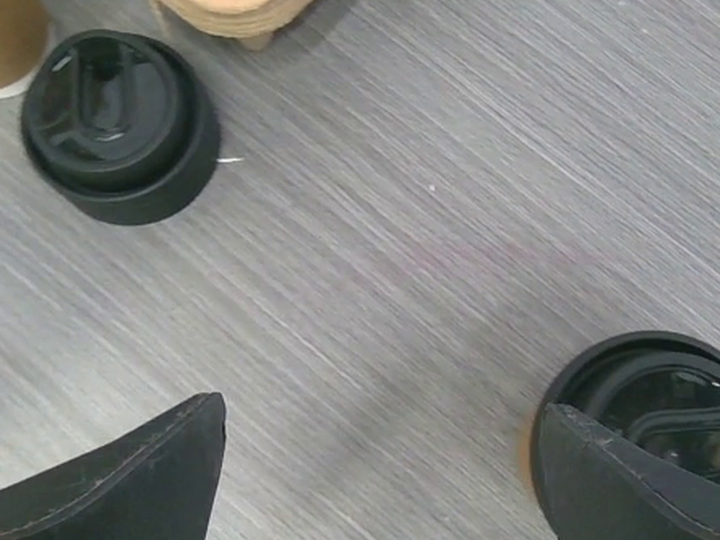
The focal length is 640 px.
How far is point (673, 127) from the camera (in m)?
0.34
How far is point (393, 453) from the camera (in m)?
0.31
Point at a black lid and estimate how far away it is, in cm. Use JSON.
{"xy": [120, 130], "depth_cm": 28.9}
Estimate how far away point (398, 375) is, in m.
0.32
